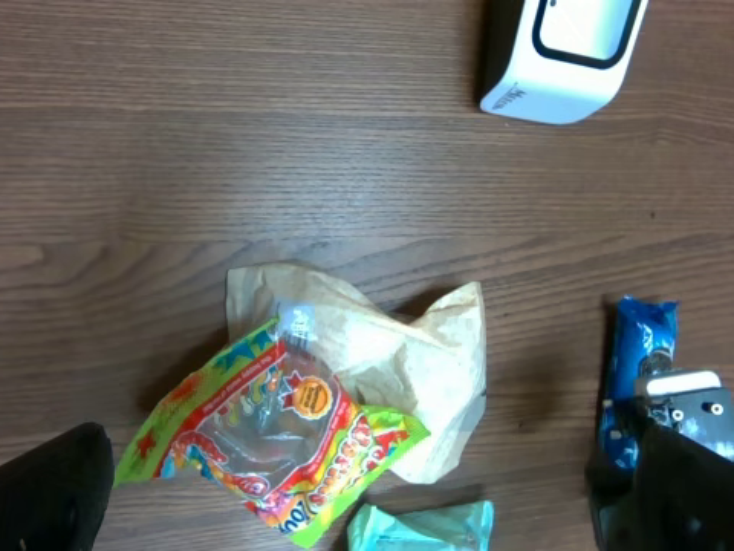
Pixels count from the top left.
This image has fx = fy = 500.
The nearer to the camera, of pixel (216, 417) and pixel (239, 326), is pixel (216, 417).
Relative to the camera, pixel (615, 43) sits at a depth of 13.2 in.
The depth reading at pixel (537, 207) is 15.9 in.
